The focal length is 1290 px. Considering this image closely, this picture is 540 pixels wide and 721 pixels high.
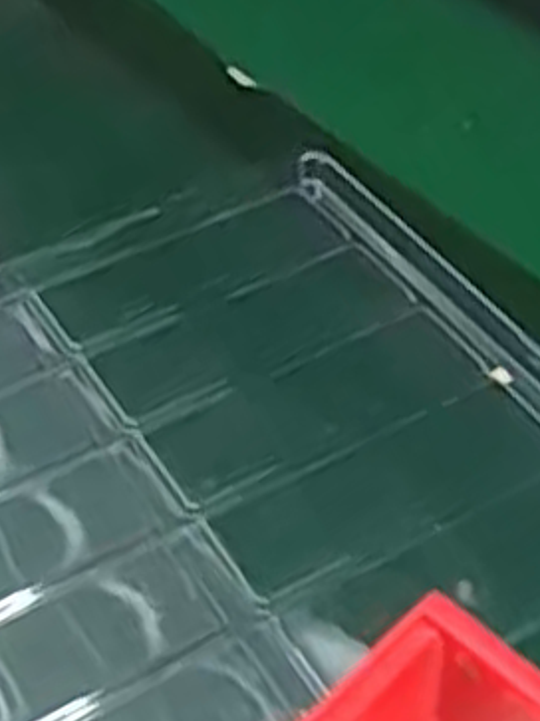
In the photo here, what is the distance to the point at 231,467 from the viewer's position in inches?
16.55

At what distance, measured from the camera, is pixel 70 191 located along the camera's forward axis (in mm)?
504

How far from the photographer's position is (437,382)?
44.3cm

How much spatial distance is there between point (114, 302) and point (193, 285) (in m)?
0.031

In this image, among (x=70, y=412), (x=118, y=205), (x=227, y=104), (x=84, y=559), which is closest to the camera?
(x=84, y=559)

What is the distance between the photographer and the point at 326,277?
48.3 centimetres

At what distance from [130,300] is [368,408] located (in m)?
0.102

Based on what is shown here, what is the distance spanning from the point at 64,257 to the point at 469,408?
16.3 centimetres

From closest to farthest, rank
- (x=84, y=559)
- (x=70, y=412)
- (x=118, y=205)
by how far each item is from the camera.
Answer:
1. (x=84, y=559)
2. (x=70, y=412)
3. (x=118, y=205)

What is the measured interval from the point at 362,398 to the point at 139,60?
0.228 meters

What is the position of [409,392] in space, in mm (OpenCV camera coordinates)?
(48, 11, 439)

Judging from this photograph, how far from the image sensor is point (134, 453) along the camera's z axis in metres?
0.422

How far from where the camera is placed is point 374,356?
0.451 metres

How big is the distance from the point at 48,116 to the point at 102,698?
0.273 m

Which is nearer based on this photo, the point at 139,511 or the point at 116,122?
the point at 139,511

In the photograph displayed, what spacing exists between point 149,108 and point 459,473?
9.06 inches

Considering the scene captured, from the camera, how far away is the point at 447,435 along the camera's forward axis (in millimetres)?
426

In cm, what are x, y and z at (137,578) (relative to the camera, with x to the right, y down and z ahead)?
(-4.0, 6.6, 38.6)

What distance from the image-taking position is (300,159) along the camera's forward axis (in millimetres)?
519

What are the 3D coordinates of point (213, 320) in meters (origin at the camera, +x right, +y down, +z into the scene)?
(-0.021, -0.014, 0.469)

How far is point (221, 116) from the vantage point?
1.823 feet

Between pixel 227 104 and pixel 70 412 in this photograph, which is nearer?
pixel 70 412

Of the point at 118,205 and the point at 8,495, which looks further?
the point at 118,205
